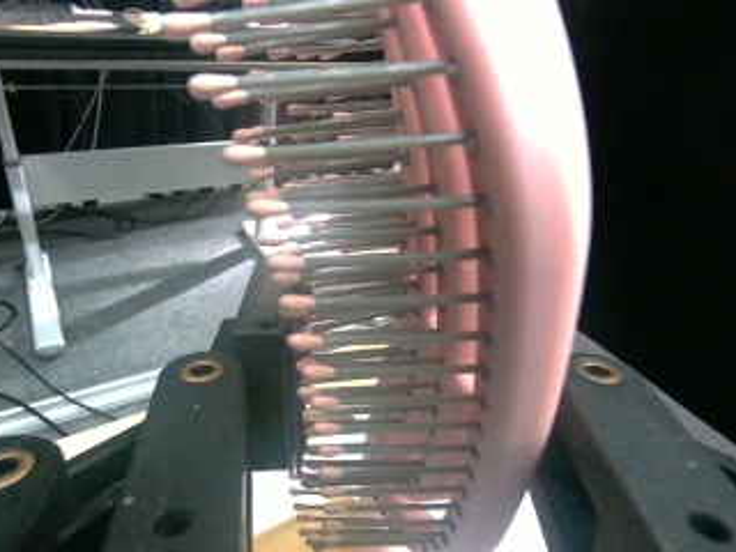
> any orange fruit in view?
No, none in view
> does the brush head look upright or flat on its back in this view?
Upright
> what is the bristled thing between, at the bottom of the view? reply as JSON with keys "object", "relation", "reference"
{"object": "pink hairbrush", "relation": "between", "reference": "black gripper parts"}
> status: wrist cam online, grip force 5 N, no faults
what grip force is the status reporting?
The reported grip force is 5 N.
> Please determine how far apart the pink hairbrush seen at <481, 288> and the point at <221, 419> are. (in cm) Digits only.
4
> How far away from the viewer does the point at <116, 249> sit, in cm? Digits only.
166
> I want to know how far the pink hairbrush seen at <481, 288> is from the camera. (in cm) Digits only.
6
